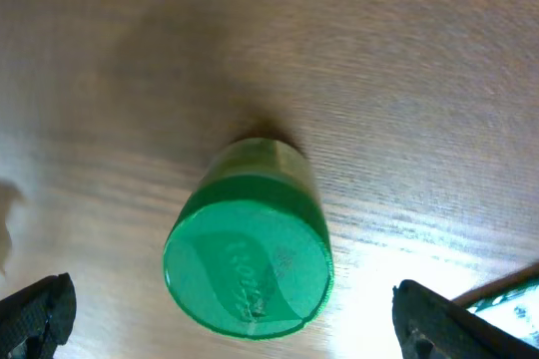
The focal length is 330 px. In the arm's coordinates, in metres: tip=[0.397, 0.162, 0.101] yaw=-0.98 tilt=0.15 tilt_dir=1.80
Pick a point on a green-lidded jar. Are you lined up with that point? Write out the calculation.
Green-lidded jar: at (250, 259)
Where the gripper would land: (234, 250)
Offset right in the picture: about 0.006 m
Offset up in the picture: about -0.004 m
Picture right, in the arm's axes = (cos(yaw), sin(yaw)) = (cos(-0.98), sin(-0.98)) = (0.557, -0.830)
Picture up, in the arm's axes = (-sin(yaw), cos(yaw)) = (0.830, 0.557)
Move = offset right * picture right + offset up * picture up = 0.006 * (0.557, -0.830) + (-0.004) * (0.830, 0.557) = (0.000, -0.007) m
Target = tip + move = (0.397, 0.162) + (0.000, -0.007) = (0.397, 0.155) m
Length of the move = sqrt(0.000^2 + (-0.007)^2) = 0.007 m
Lined up (within 0.02 m)? 0.007 < 0.02, so yes
